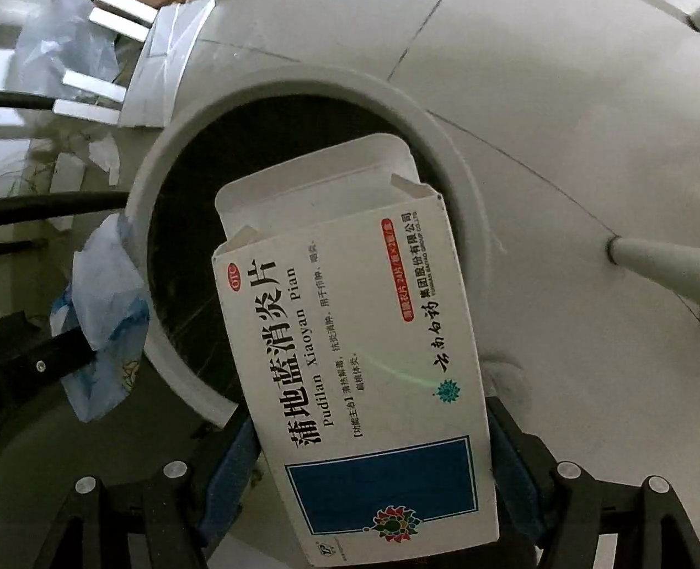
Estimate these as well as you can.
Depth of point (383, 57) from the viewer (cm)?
The depth is 37.1 cm.
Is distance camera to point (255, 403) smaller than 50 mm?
Nope
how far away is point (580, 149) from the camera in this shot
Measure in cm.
Approximately 33.9 cm.
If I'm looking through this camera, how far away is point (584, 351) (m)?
Roughly 0.383 m.
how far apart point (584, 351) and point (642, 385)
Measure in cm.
Roughly 14.2 cm.
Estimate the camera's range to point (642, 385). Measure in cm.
Close to 36.4 cm.
